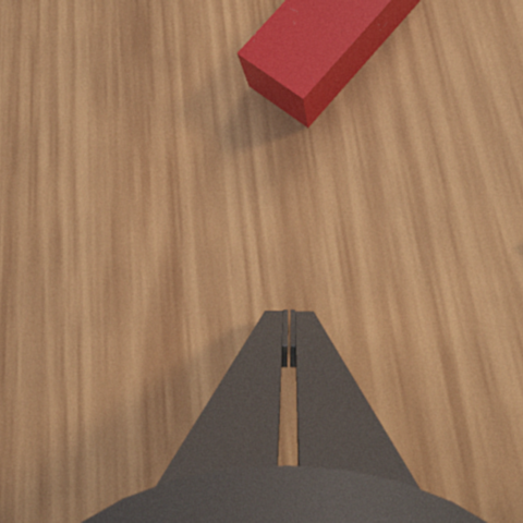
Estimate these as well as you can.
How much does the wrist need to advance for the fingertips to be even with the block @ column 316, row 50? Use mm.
39 mm
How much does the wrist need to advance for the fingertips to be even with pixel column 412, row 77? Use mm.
53 mm
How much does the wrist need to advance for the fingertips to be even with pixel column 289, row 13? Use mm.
50 mm
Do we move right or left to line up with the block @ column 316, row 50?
Right
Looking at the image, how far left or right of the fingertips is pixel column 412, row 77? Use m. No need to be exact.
0.05 m to the right
